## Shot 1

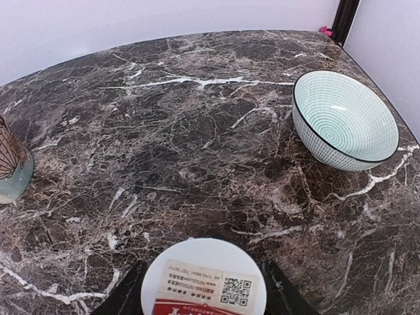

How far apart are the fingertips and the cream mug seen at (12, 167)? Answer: My estimate: 8.5 inches.
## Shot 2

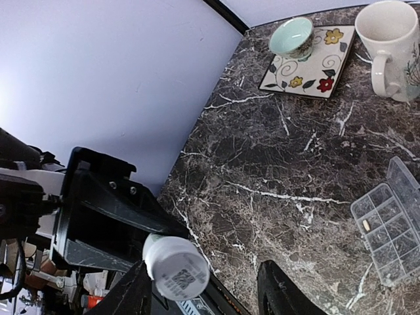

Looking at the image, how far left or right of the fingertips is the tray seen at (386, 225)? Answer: 9.6 inches to the right to line up with the tray seen at (386, 225).
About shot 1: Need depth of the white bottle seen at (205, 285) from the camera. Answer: Around 2.4 inches.
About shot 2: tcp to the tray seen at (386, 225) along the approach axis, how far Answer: Approx. 4.0 inches.
